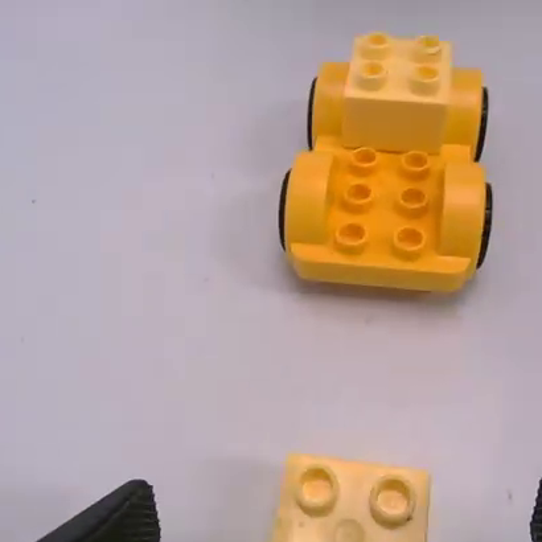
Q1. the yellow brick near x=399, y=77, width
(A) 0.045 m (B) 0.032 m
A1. B

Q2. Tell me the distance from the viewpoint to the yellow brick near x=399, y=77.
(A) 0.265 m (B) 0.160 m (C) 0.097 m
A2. B

